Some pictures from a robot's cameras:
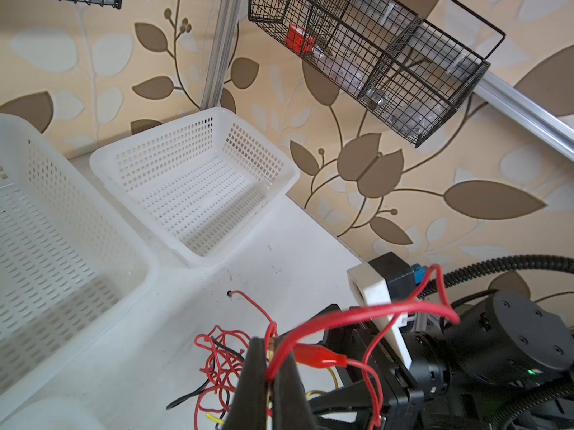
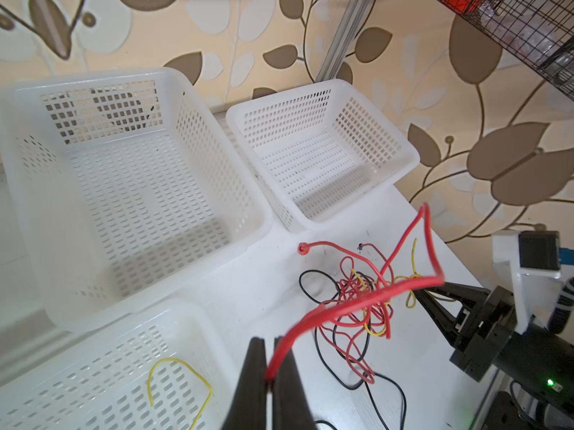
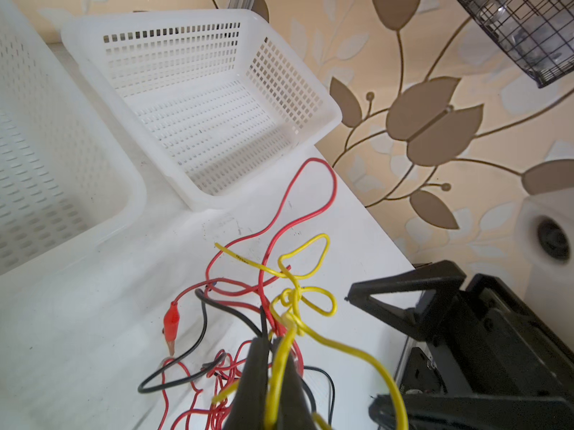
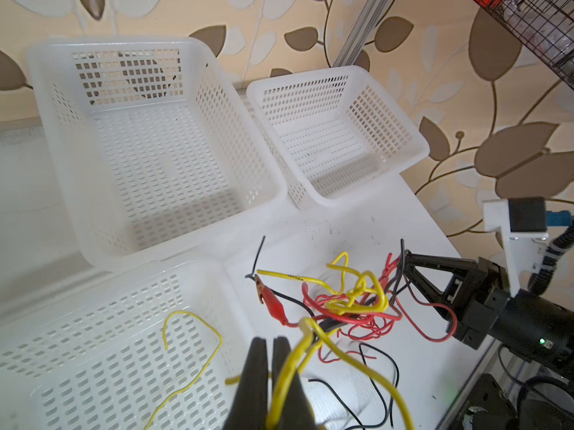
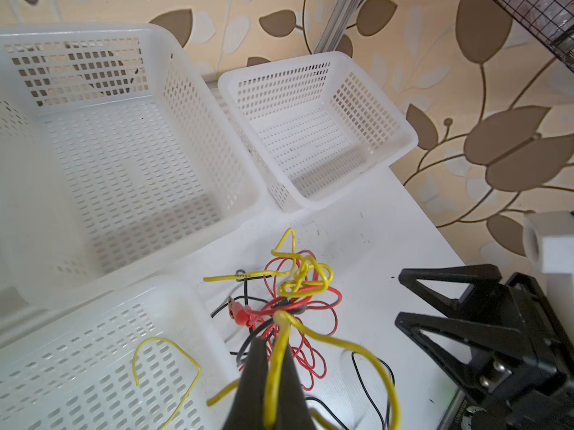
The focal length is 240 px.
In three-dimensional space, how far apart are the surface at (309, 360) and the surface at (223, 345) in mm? 178 mm
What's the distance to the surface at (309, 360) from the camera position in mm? 356 mm
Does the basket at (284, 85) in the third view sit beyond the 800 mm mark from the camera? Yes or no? no
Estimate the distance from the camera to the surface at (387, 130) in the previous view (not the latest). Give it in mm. 591 mm
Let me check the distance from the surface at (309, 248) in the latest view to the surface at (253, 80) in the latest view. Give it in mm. 299 mm
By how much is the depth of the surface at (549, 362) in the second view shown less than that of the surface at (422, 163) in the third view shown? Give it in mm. 282 mm
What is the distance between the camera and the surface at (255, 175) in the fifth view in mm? 325 mm
